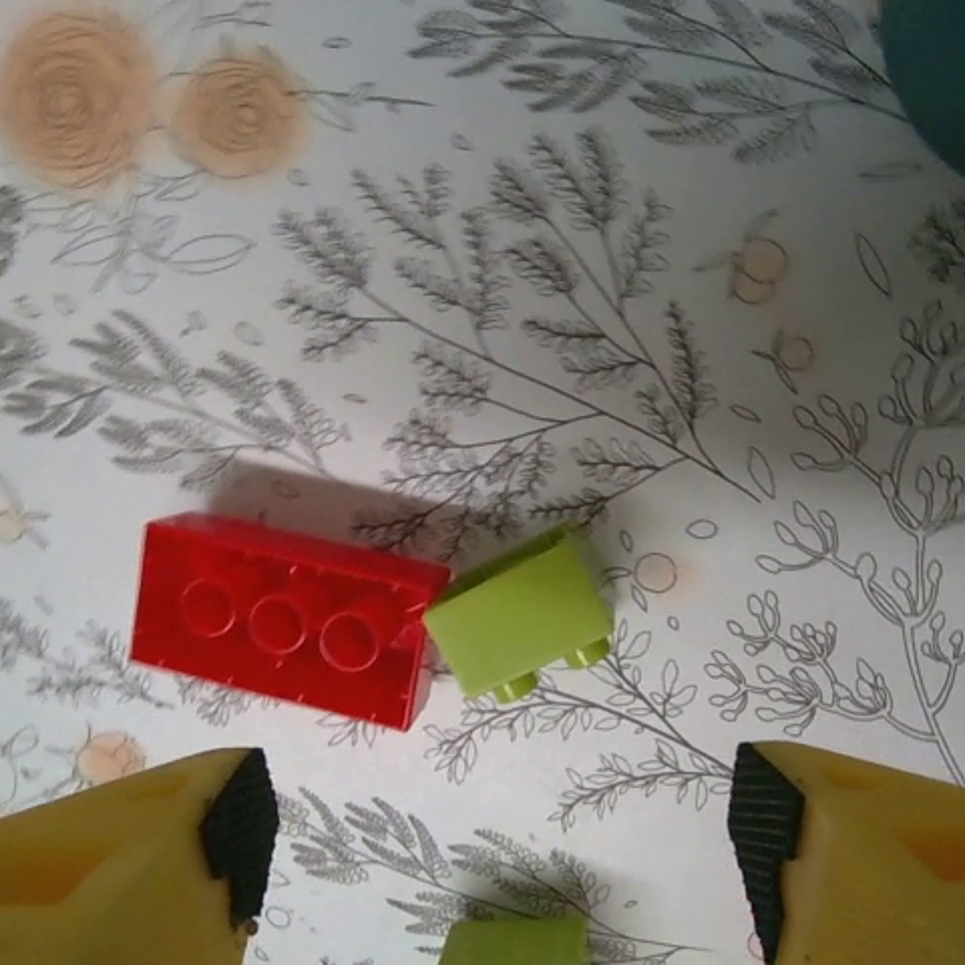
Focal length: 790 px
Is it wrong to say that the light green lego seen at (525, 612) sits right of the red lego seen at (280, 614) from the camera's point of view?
No
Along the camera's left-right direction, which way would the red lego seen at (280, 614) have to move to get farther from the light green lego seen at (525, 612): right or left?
Left
